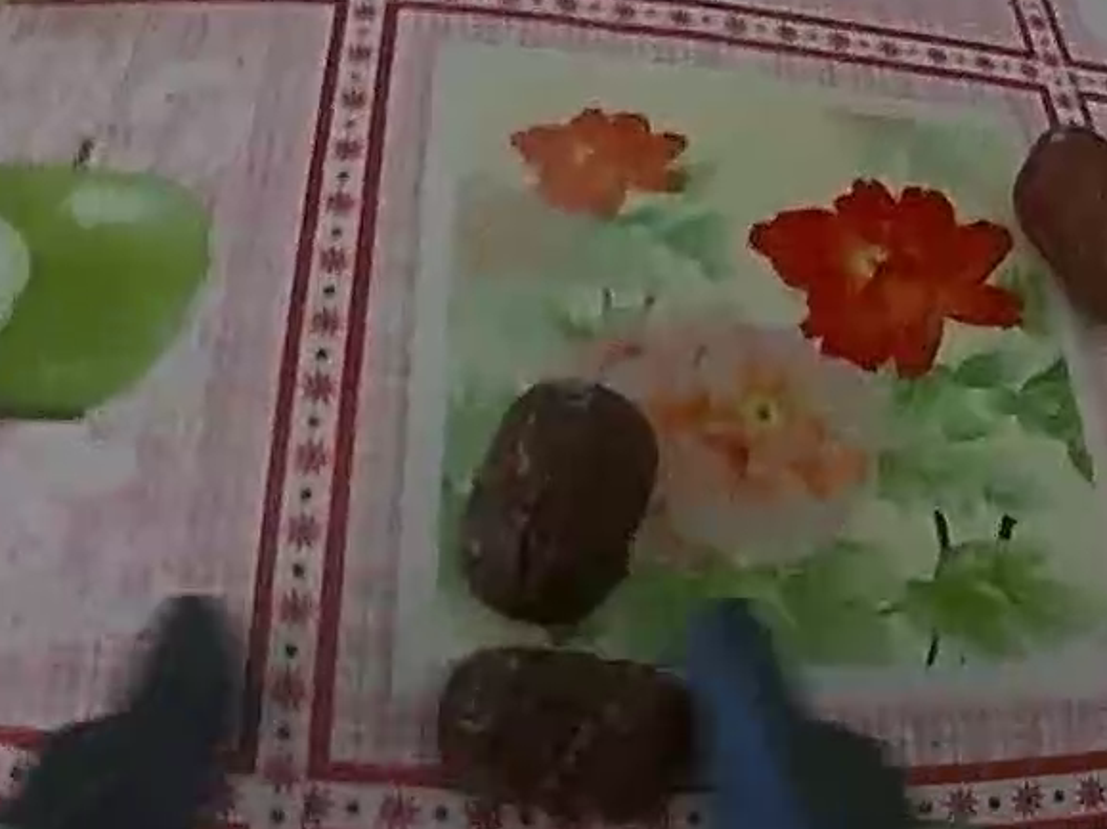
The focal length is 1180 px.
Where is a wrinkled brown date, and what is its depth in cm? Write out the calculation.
Position in the image: (563, 488)
Opposite edges: (516, 619), (596, 386)
Span in the image = √((596 − 516)² + (619 − 386)²) = 246 px
Actual span ≈ 2.7 cm
Distance = focal length × actual span ÷ span in the image = 1180 × 2.7 ÷ 246 = 13.0 cm
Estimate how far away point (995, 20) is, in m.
0.192
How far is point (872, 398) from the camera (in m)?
0.148
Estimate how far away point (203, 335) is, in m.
0.147
